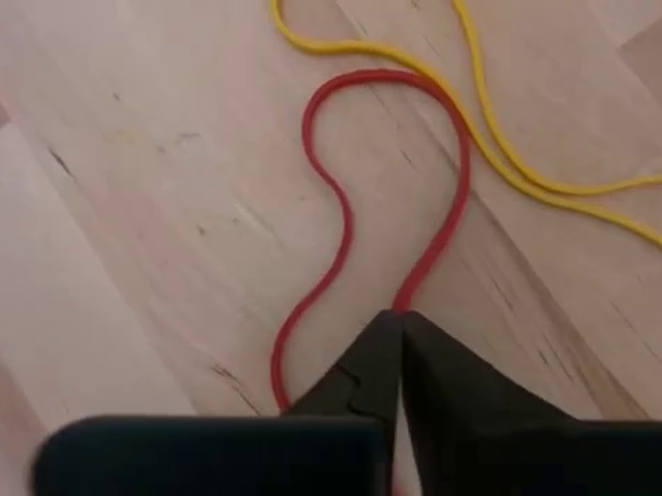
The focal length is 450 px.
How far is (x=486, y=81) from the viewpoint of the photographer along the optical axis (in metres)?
0.105

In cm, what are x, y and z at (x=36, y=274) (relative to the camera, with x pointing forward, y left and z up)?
(12.8, 8.1, -0.7)

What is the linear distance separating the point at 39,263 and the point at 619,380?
0.153 metres

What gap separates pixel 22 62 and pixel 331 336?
115mm

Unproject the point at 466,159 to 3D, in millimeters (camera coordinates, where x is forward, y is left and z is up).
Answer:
(105, -33, 21)

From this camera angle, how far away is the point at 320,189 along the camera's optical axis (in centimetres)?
11.3

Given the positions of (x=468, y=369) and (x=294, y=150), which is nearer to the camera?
(x=468, y=369)

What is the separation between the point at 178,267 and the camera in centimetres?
12.0

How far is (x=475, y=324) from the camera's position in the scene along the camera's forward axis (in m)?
0.105

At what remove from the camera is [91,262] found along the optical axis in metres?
0.125

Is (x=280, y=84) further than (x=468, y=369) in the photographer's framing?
Yes

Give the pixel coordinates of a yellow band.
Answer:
[537, 182]

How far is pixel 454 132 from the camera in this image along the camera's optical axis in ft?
0.348

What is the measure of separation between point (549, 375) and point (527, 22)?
0.084 meters

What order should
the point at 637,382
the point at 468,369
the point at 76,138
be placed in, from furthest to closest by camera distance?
1. the point at 76,138
2. the point at 637,382
3. the point at 468,369

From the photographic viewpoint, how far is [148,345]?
0.122 meters

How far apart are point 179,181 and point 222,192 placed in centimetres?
1.2

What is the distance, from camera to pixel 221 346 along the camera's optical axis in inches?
4.62

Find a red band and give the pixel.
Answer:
(345, 245)
